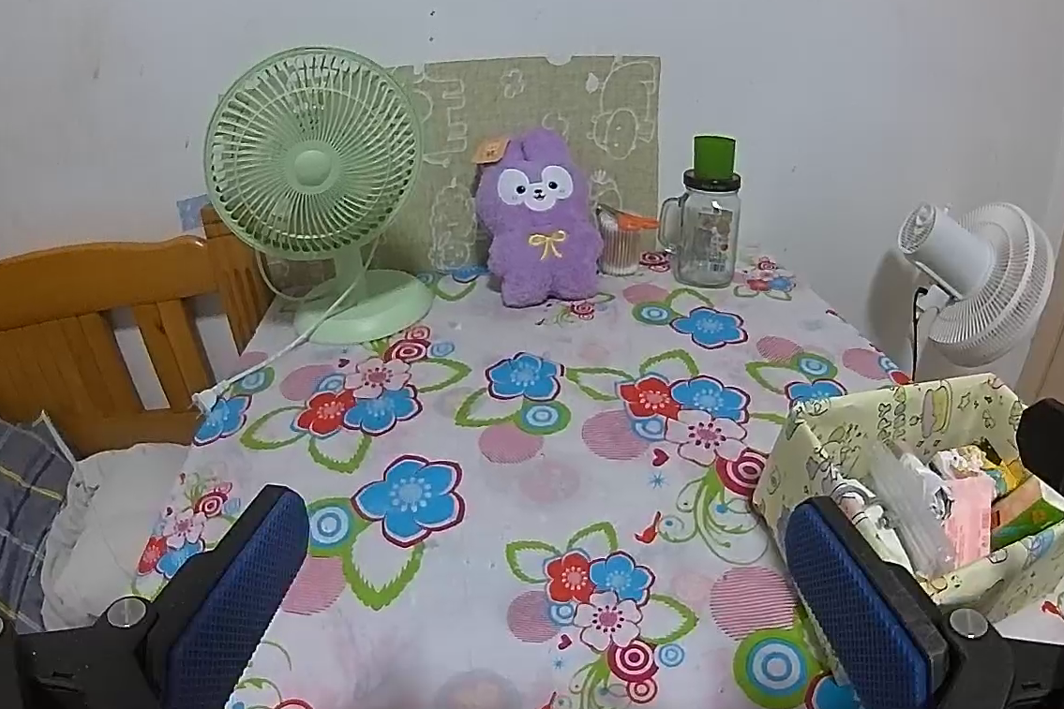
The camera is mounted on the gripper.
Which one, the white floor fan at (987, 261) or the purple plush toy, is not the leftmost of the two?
the white floor fan
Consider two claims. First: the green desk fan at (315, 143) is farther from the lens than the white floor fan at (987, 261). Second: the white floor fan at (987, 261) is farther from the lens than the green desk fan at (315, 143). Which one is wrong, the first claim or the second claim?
the first claim
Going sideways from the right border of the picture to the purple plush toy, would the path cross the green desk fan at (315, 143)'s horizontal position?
no
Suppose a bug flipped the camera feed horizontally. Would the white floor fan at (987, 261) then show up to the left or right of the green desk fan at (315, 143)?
left
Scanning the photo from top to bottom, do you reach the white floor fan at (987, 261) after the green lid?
yes
